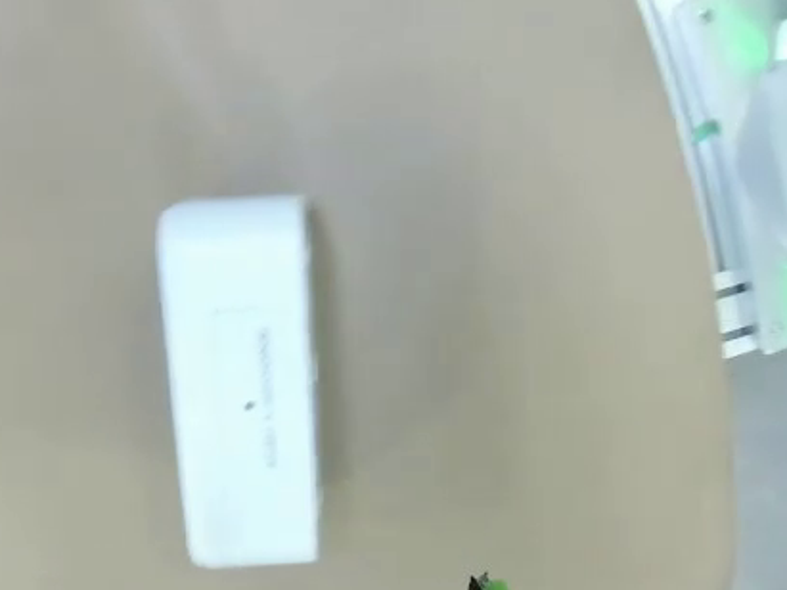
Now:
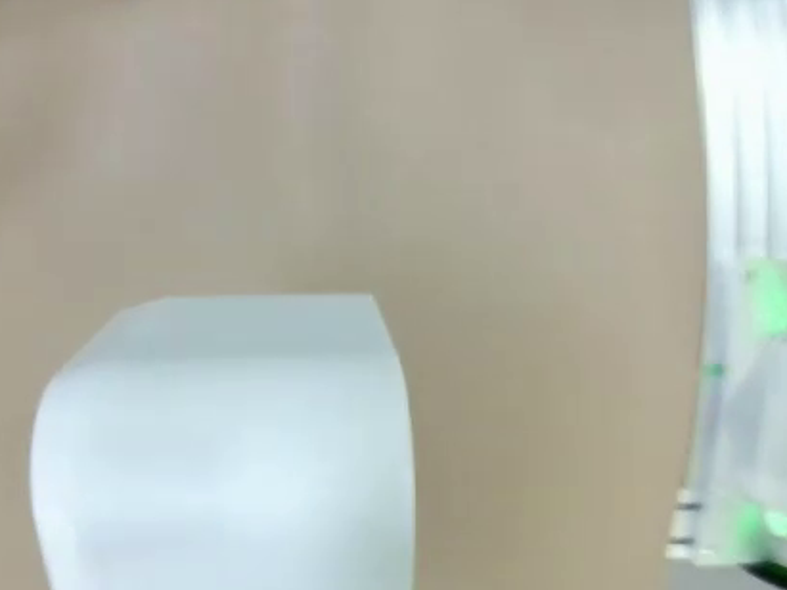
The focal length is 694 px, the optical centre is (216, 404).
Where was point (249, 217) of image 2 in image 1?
[108, 83]
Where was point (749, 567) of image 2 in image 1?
out of view
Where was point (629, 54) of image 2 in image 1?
out of view
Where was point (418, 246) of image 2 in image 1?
[292, 46]
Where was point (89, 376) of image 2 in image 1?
moved
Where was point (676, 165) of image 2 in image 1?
out of view
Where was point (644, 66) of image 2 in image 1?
out of view
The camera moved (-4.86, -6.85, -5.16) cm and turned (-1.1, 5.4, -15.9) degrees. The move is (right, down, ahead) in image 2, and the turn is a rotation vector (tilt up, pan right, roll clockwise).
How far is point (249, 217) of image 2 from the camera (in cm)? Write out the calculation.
In image 1: (108, 83)
Lens distortion: too large to triangulate
Depth by eye ≈ 32.8 cm
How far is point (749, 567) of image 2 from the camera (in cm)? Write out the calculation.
In image 1: out of view, so can't triangulate
Depth by eye ≈ 43.4 cm
